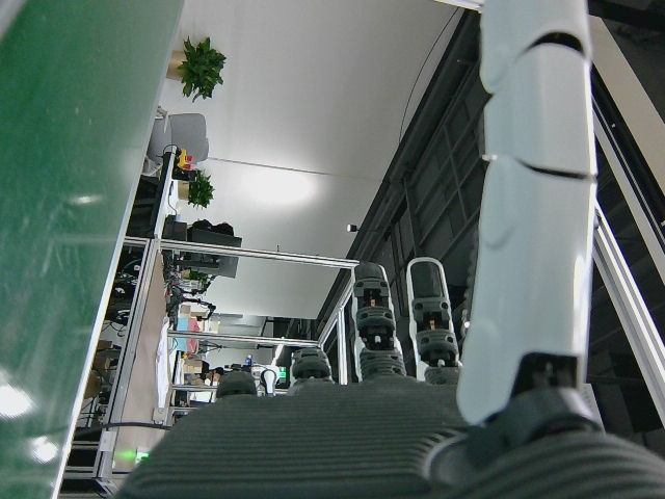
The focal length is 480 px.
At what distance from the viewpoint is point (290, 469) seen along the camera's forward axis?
0.10 m

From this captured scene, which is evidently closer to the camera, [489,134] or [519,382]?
[519,382]

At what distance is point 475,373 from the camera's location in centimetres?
11.1

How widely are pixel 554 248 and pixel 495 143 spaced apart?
4.0 centimetres

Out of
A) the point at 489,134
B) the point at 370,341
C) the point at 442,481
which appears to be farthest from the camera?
the point at 370,341

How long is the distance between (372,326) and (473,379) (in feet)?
0.41

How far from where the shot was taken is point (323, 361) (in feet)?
0.78

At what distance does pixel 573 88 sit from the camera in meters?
0.11

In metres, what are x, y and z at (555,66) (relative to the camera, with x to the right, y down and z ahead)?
(0.054, -0.046, 0.117)

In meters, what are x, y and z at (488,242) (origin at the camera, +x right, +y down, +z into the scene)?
(0.037, -0.002, 0.115)

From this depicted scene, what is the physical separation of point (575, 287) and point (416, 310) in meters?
0.14

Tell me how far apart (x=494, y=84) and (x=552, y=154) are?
5.9 centimetres

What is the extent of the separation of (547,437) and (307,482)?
0.05 m

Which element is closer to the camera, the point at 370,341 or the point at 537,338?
the point at 537,338

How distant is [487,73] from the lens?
0.17 m

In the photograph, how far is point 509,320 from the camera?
106 mm

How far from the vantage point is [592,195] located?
110mm

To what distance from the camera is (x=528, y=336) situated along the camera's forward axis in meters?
0.10

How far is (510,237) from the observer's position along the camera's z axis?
0.11 meters

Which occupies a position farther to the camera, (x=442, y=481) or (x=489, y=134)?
(x=489, y=134)

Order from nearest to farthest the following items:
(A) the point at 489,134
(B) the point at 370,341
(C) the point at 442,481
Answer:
(C) the point at 442,481 < (A) the point at 489,134 < (B) the point at 370,341

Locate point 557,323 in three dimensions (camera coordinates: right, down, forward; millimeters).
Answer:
(47, 15, 102)
